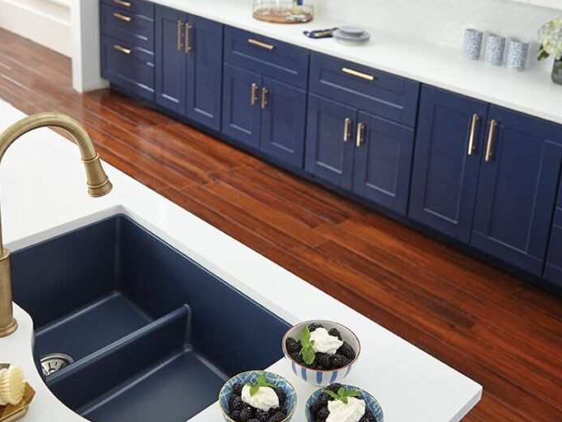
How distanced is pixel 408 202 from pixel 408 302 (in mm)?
733

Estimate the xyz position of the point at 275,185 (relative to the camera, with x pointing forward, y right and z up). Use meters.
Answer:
(4.73, -0.03, 0.15)

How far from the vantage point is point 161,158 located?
5.00 meters

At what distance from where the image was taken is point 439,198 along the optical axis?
13.2 feet

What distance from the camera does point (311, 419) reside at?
1.51 meters

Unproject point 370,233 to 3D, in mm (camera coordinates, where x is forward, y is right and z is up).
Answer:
(4217, 476, -120)

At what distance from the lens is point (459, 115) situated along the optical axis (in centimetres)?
378

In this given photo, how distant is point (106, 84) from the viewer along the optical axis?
6.23m

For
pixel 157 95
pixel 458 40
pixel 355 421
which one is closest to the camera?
pixel 355 421

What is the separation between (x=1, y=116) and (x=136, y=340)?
53.5 inches

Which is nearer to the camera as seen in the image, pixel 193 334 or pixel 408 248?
pixel 193 334

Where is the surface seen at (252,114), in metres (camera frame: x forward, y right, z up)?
(4.95, -0.18, 0.60)

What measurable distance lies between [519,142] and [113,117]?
3.09 meters

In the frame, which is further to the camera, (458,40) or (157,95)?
(157,95)

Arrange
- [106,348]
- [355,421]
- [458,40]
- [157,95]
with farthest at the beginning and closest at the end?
[157,95], [458,40], [106,348], [355,421]

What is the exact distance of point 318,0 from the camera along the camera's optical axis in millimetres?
5087

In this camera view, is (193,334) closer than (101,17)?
Yes

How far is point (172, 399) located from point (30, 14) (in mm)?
6426

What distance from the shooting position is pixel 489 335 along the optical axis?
3400mm

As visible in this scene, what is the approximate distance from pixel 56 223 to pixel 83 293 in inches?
9.3

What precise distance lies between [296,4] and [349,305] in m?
2.28

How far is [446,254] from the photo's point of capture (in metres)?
4.05

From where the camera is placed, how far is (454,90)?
3.75 m
